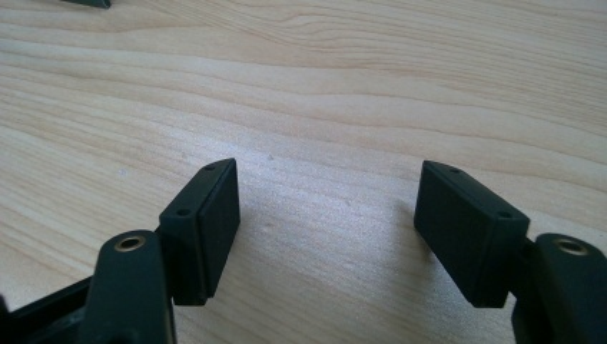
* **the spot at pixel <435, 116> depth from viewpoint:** 134 millimeters.
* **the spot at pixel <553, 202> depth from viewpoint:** 116 millimeters.
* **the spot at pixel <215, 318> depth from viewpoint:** 93 millimeters.
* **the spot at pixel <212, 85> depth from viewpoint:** 139 millimeters.
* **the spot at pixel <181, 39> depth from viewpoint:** 153 millimeters.
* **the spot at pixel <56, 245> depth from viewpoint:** 103 millimeters.
